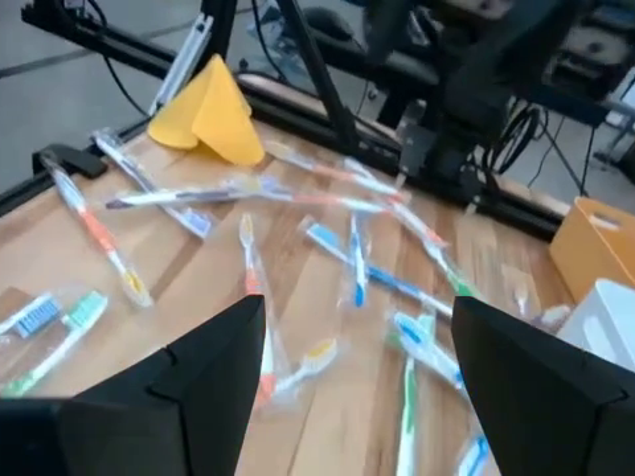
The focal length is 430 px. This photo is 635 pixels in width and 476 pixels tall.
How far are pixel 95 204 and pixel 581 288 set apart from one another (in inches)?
20.66

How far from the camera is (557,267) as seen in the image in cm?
55.7

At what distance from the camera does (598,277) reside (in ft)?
1.543

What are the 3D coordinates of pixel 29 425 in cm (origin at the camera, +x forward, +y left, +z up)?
(3.5, 2.4, -1.6)

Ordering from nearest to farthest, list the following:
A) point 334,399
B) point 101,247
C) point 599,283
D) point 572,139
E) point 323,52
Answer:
1. point 334,399
2. point 101,247
3. point 599,283
4. point 323,52
5. point 572,139

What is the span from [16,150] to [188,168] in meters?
1.682

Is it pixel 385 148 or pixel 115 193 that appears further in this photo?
pixel 385 148

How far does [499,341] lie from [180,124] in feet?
1.548

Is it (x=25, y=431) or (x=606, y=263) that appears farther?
(x=606, y=263)

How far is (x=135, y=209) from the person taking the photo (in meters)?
0.386

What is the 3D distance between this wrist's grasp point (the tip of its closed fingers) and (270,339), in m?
0.217

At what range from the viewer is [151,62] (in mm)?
623

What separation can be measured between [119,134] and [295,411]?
359mm

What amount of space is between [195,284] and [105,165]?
166mm

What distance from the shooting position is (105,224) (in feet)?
1.177

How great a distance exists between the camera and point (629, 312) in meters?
0.406

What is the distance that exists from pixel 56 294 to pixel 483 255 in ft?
1.468

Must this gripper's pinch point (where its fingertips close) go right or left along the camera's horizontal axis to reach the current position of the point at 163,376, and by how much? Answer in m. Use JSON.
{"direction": "left", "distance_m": 0.034}

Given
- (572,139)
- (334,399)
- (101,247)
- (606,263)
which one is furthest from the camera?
(572,139)

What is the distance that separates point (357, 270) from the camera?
399 millimetres

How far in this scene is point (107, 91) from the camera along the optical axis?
2330mm

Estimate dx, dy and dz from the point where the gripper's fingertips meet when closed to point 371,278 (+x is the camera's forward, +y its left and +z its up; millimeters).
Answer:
(309, -41, -20)

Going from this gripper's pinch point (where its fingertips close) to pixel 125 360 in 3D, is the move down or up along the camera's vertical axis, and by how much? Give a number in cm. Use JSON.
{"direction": "down", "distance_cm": 5.9}

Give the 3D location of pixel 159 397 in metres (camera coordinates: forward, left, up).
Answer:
(0.058, 0.021, -0.022)

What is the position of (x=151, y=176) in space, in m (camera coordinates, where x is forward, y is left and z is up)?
(0.431, 0.167, 0.062)

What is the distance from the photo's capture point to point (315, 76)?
0.572 meters

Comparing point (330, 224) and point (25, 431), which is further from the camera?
point (330, 224)
